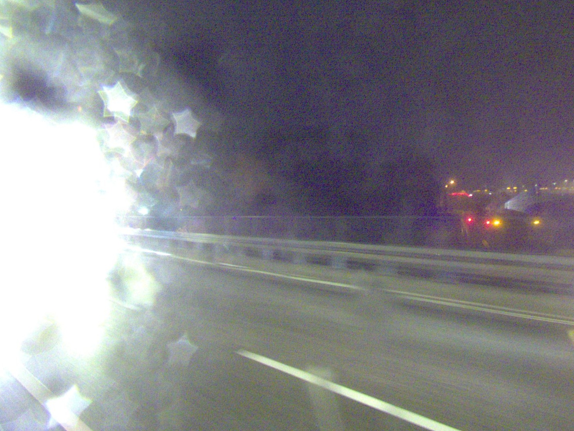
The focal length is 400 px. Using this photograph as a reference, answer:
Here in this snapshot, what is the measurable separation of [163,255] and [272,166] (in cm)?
4911

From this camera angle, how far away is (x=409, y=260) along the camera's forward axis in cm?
759

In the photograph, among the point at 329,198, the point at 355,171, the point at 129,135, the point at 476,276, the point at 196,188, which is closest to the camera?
the point at 476,276

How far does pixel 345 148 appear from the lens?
62.5 metres

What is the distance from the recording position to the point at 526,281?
6.75 meters

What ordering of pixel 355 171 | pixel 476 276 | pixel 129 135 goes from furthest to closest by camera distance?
pixel 355 171
pixel 129 135
pixel 476 276

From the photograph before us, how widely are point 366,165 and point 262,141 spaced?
74.2ft

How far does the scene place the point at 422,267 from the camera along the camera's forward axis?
8570mm

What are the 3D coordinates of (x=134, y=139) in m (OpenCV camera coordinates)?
(-18.85, -9.17, 50.19)

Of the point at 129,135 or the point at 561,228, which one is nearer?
the point at 561,228

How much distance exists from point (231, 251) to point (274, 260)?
10.0 feet

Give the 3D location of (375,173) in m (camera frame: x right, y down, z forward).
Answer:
(14.54, -6.81, 64.96)

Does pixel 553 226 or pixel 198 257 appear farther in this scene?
pixel 198 257

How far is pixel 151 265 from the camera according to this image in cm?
1159

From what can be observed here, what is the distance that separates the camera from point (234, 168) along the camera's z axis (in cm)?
4495

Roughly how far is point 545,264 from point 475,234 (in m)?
3.71

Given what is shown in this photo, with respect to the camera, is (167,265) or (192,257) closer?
(167,265)

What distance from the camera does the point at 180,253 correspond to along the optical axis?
45.6ft

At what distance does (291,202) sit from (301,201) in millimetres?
1242

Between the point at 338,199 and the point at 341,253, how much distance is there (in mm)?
56328

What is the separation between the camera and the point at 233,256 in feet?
39.8

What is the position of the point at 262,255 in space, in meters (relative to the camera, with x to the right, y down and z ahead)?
(-0.71, 1.15, 12.01)

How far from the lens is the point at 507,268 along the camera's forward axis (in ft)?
20.7
